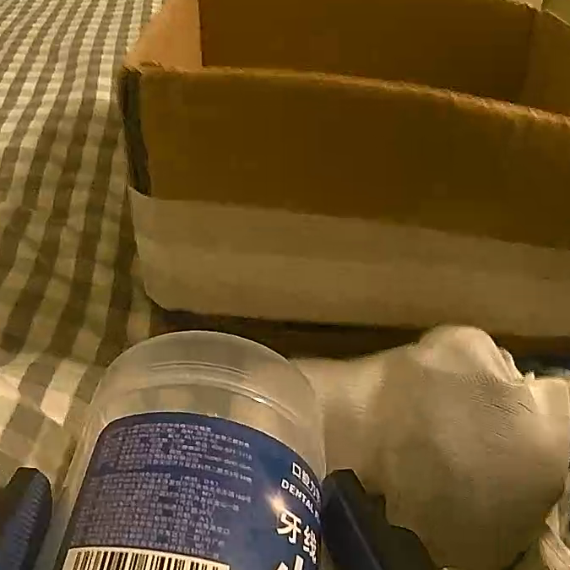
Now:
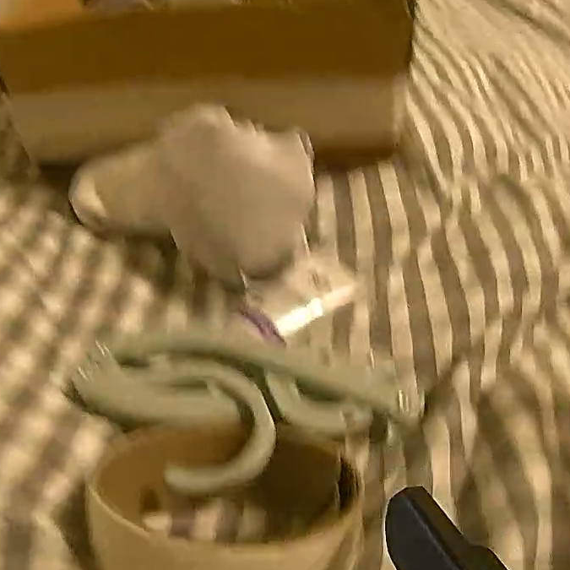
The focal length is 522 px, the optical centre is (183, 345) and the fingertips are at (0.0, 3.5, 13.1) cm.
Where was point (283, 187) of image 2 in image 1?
[554, 474]
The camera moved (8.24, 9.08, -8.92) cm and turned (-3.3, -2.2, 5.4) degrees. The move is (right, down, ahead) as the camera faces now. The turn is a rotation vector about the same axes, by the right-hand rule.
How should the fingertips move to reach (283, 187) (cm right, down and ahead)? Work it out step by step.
Match in image 1: (554, 474)
Lens distortion: too large to triangulate
Depth ≈ 21.6 cm
Right of the camera ≈ 4.3 cm
Down from the camera ≈ -6.9 cm
Offset = (right, down, depth) - fingertips = (4.3, -6.9, 21.6) - (0.0, 3.5, 13.1) = (4.3, -10.4, 8.5) cm
Would closing now pinch that exact spot? no
